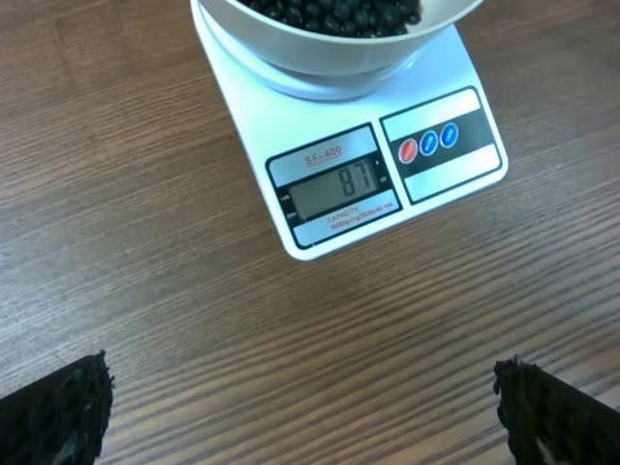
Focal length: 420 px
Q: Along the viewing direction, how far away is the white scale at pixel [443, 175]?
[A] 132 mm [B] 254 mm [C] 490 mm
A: B
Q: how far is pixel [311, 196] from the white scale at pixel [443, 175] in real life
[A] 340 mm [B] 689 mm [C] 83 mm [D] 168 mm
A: C
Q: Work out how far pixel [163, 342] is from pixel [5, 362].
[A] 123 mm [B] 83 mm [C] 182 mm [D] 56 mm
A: B
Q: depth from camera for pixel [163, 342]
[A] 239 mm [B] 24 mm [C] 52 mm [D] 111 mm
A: A
